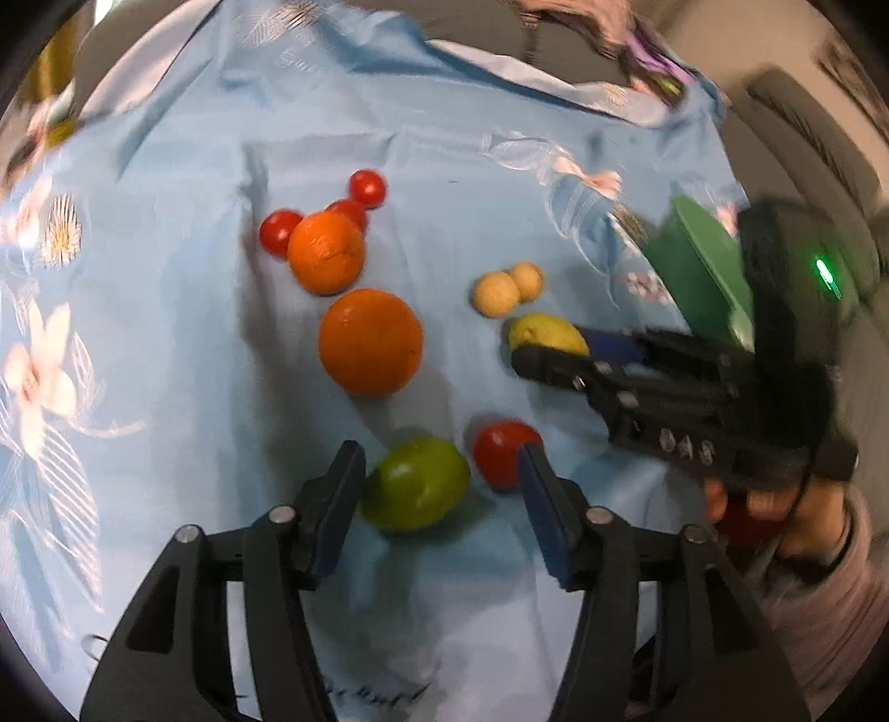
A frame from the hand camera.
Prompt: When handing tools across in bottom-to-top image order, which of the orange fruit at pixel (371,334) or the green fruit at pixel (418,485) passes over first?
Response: The green fruit

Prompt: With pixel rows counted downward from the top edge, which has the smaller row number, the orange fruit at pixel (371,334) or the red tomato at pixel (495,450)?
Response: The orange fruit

